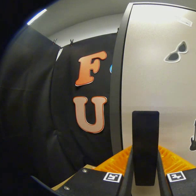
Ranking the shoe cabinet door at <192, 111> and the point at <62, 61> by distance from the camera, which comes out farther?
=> point at <62, 61>
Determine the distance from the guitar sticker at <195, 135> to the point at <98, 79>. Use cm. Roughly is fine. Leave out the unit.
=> 72
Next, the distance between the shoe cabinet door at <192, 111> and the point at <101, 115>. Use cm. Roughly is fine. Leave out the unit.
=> 63
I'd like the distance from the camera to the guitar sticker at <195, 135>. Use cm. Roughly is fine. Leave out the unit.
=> 10
